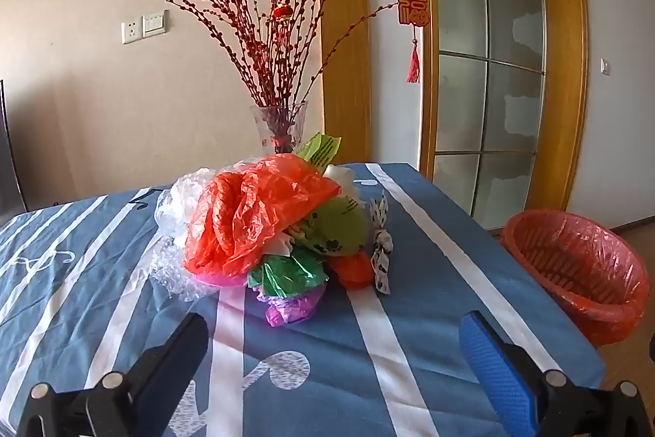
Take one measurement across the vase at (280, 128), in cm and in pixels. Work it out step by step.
Actual size ≈ 10.5 cm
Edges: (258, 130), (303, 127)
Apparent size = √((303 − 258)² + (130 − 127)²) = 45 px
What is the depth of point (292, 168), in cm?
23.8
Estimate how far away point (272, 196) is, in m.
0.230
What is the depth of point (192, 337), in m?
0.092
